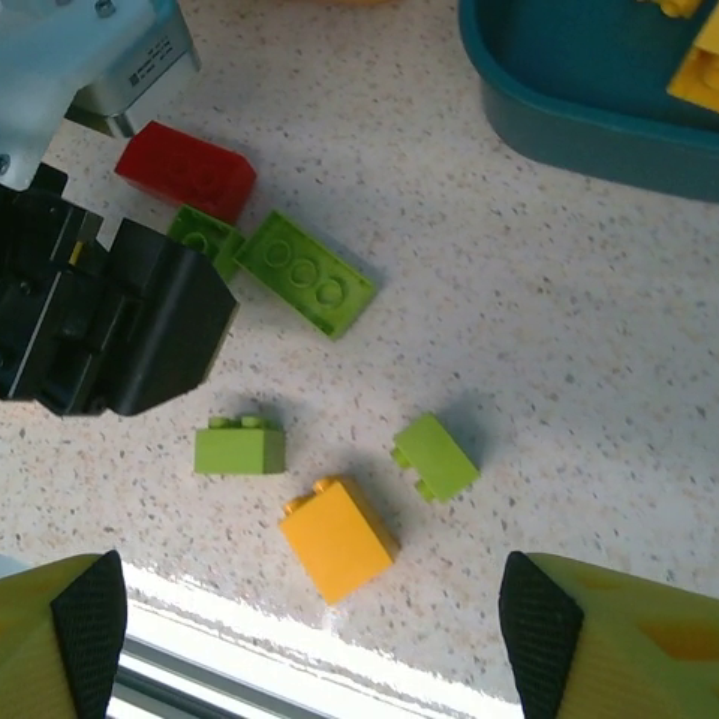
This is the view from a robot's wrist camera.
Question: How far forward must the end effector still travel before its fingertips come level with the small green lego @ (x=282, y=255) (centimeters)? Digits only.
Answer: 20.3

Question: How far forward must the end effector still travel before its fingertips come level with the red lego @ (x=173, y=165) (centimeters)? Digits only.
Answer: 23.1

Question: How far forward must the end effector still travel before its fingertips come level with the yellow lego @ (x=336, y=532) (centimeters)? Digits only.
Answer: 11.0

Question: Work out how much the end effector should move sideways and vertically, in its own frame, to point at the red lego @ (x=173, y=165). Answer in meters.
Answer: left: 0.066, up: 0.033

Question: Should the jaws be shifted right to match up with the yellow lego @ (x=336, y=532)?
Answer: yep

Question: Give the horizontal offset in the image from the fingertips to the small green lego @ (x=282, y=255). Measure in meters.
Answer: left: 0.012

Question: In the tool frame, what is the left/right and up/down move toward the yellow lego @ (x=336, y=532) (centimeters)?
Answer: right: 1.1, down: 8.9

